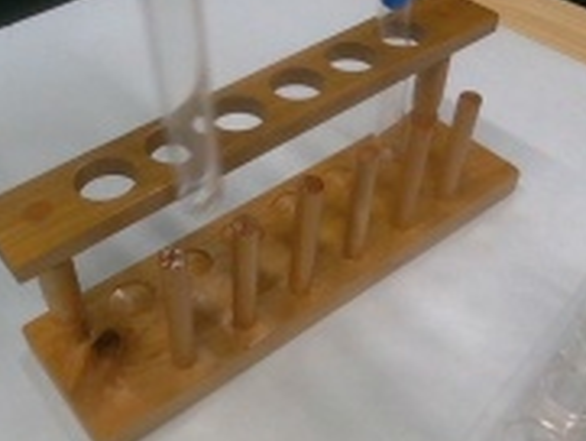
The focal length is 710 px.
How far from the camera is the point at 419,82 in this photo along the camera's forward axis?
13.83 inches

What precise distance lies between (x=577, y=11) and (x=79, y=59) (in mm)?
363

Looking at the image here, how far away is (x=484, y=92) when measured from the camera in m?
0.44

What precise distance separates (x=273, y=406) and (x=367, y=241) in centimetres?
8.8

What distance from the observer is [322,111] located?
0.28m

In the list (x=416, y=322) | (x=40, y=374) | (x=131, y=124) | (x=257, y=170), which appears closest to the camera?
(x=40, y=374)

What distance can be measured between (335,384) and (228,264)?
0.228 feet

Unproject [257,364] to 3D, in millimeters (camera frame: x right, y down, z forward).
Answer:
(-15, 60, 292)

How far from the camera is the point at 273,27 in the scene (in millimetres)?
490

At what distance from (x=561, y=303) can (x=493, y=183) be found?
0.07m

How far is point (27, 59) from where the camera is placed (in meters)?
0.46

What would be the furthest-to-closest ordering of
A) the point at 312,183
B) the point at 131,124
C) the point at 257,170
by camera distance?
the point at 131,124
the point at 257,170
the point at 312,183

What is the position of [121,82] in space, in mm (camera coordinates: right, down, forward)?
(-110, -88, 442)

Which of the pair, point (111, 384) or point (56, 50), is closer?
point (111, 384)

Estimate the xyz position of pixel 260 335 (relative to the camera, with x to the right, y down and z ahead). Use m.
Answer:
(-0.014, 0.047, 0.284)

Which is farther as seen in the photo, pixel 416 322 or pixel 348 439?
pixel 416 322

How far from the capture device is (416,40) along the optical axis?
0.32 meters

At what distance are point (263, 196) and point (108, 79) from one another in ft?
0.54

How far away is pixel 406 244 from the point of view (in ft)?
1.06

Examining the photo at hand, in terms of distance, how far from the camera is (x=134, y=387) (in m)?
0.26

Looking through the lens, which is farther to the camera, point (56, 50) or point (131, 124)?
point (56, 50)

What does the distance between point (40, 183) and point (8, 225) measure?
0.02 metres

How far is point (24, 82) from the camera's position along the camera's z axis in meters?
0.44
